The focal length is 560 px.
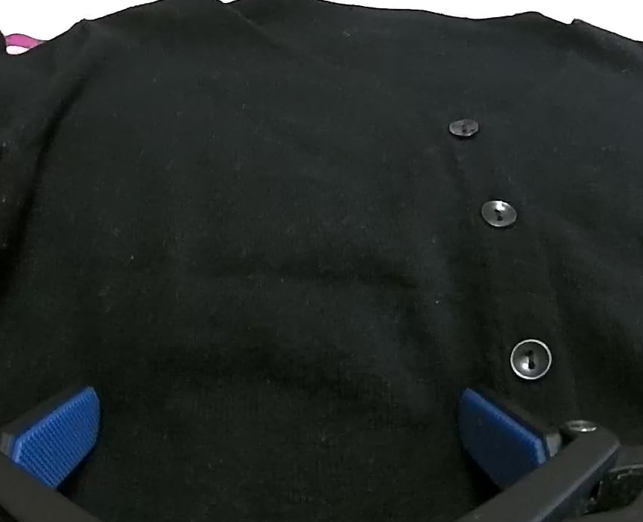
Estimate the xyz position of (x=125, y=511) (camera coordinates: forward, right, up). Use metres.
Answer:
(0.111, -0.044, -0.057)

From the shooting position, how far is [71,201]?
0.578ft

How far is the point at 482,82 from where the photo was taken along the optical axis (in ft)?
0.843

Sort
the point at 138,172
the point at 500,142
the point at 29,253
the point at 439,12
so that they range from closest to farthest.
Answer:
the point at 29,253 → the point at 138,172 → the point at 500,142 → the point at 439,12

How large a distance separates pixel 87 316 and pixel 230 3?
229mm

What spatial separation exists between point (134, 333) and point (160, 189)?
5.9 cm

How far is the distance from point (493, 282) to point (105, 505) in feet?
0.406

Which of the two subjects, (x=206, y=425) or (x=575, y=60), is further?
(x=575, y=60)

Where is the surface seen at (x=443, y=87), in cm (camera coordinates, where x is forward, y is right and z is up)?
(24.9, 5.8, 8.1)

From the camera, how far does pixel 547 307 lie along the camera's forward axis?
0.157 metres

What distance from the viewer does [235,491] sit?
0.387 feet

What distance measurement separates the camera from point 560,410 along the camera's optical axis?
133mm

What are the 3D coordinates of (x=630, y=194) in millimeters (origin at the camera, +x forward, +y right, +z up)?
(201, 127, 27)

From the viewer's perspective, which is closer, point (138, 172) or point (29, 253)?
point (29, 253)

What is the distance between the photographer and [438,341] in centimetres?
14.8

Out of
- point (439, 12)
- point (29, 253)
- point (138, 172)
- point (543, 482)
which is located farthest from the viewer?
point (439, 12)

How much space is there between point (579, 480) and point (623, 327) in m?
0.095

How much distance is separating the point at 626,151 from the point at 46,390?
247 mm

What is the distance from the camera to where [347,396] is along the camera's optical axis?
136mm

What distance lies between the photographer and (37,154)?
18.0 centimetres

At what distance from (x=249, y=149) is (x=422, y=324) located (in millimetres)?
94

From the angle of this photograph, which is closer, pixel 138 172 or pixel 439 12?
pixel 138 172

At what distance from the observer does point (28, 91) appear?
0.211m
